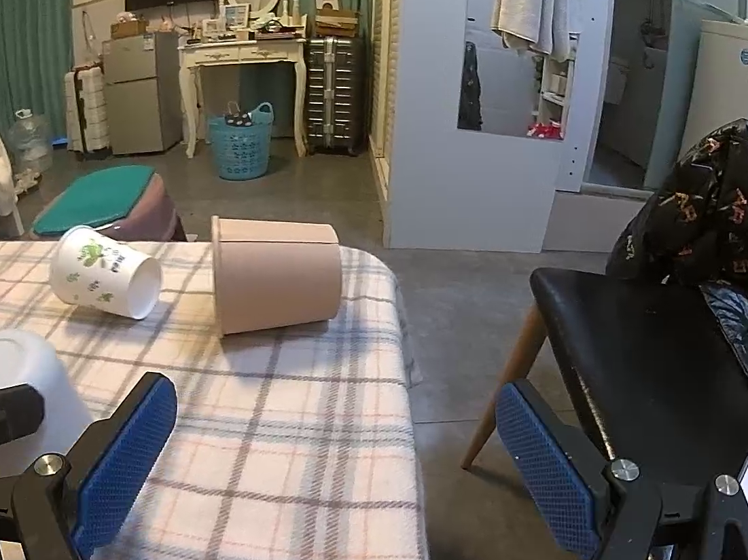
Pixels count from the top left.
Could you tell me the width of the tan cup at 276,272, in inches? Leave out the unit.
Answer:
3.4
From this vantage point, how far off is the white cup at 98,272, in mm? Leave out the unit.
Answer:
288
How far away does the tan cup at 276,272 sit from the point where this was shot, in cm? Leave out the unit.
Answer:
27.1
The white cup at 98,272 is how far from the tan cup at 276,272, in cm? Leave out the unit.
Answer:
14.6
